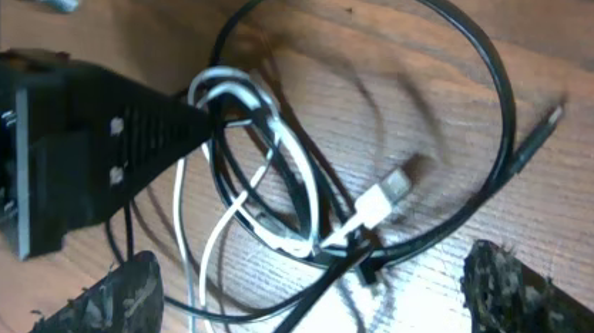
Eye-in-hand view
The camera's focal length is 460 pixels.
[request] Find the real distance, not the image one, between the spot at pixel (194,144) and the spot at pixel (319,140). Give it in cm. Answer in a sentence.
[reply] The straight-line distance between the spot at pixel (194,144) and the spot at pixel (319,140) is 6 cm.
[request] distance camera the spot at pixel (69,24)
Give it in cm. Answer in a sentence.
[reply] Looking through the camera, the spot at pixel (69,24) is about 30 cm away.
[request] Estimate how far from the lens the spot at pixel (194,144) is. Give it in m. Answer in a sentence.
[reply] The depth of the spot at pixel (194,144) is 0.23 m.
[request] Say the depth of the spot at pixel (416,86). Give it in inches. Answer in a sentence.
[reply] The depth of the spot at pixel (416,86) is 8 in.
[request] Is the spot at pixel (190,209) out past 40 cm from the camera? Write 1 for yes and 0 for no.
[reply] 0
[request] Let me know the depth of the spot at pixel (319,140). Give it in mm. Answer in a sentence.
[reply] The spot at pixel (319,140) has a depth from the camera of 237 mm.
